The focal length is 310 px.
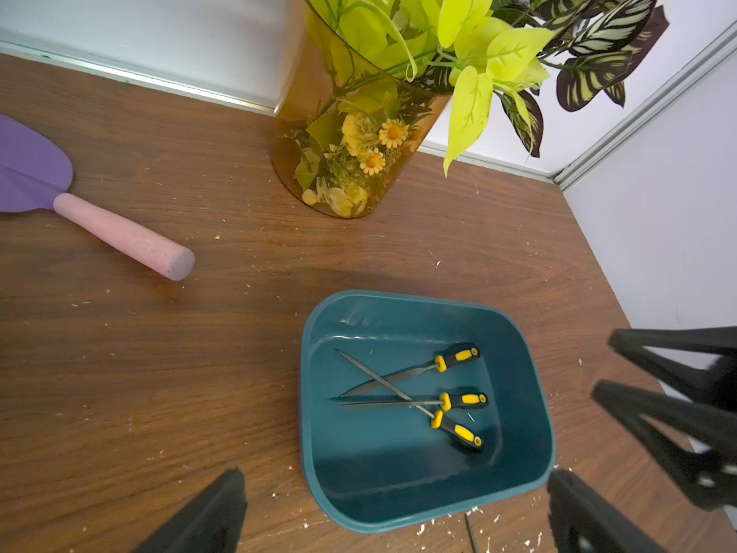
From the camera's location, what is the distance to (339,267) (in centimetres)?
35.0

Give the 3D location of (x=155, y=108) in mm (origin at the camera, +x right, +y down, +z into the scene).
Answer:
(-215, -159, 350)

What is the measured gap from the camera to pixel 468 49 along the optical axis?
21.9 cm

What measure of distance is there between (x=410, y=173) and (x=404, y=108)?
21.4cm

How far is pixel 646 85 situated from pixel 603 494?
2.094 feet

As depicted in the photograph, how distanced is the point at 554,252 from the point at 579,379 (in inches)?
9.20

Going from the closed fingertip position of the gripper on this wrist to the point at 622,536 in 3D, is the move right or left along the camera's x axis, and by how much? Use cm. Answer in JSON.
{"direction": "right", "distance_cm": 4.5}

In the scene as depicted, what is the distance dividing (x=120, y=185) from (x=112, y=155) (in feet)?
0.105

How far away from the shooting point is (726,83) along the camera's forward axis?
0.499m

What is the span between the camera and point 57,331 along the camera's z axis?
0.233 metres

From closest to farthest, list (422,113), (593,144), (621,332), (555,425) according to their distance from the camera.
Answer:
(621,332)
(422,113)
(555,425)
(593,144)

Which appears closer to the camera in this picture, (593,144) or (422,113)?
(422,113)

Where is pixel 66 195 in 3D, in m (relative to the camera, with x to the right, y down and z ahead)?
(-0.230, -0.057, 0.262)

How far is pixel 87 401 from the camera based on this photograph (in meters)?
0.220

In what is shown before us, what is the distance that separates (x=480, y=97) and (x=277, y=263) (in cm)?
22.4

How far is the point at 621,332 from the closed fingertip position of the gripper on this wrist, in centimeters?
19.8

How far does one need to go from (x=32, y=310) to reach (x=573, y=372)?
0.595 metres

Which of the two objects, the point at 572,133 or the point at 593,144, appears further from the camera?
the point at 593,144

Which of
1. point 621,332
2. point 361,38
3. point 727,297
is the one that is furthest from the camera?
point 727,297

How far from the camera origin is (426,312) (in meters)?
0.309

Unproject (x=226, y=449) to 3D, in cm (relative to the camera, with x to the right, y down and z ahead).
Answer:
(-10.6, 12.3, 23.6)

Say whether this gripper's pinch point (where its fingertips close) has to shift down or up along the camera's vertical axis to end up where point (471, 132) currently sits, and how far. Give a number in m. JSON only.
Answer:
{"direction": "up", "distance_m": 0.151}

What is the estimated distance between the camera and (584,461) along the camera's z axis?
0.370 m

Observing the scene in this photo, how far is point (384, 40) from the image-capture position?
230 mm

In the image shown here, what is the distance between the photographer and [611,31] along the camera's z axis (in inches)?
8.40

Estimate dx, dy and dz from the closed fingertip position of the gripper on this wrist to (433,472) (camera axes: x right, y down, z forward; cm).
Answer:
(5.5, 11.9, 19.2)

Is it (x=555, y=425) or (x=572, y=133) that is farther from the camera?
(x=572, y=133)
